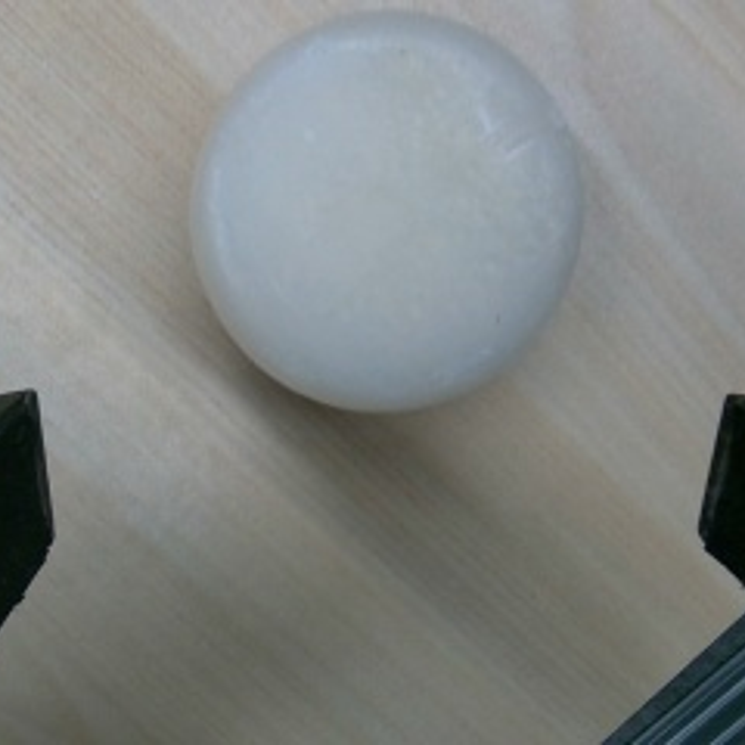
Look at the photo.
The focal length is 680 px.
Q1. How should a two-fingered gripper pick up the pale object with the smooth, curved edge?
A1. Center the open fingers on either side of it and close them gently so it doesn't slip out.

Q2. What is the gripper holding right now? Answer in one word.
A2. Nothing

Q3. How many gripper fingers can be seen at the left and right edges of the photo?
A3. Two gripper fingers can be seen.

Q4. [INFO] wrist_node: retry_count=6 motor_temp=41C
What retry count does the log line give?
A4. The log line gives a retry count of 6.

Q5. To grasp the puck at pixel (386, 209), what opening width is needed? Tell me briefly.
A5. The width of the puck at pixel (386, 209) is 6.0 cm.

